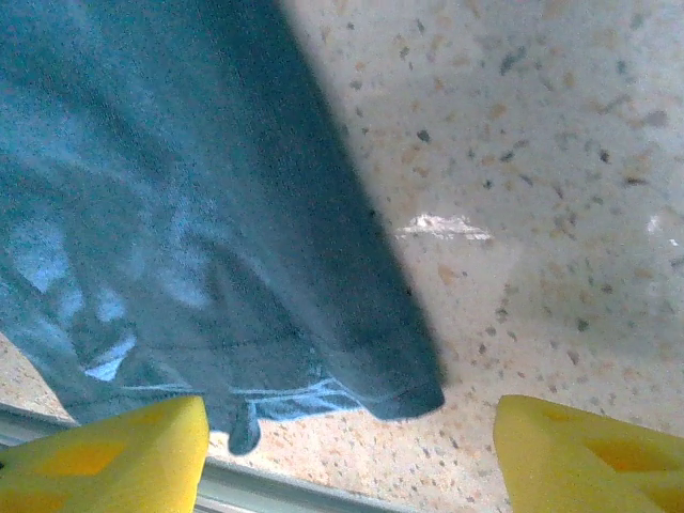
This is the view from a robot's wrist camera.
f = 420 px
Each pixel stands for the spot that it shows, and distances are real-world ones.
Please give distance of the spot at (296, 341) from the spot at (78, 410). Tell me briefly.
About 147 mm apart.
Is it the spot at (296, 341) or the spot at (78, 410) that's farther from the camera? Tell me briefly.
The spot at (78, 410) is deeper.
For the spot at (316, 155) and the spot at (125, 253), whose distance to the camera is larger? Tell me briefly.
The spot at (125, 253), I'd say.
how far is it the spot at (337, 237) to the spot at (316, 155)
Tell me briefly.
Roughly 21 mm.
How far is the spot at (36, 92) from where the picture was taken? Tell me briefly.
Depth: 116 mm.
What is the direct line distance between the spot at (117, 18) and the spot at (125, 253)? Tell me briefly.
That's roughly 69 mm.
What's the distance from my viewpoint to the spot at (337, 237)? Tell me briefly.
104 mm, roughly.
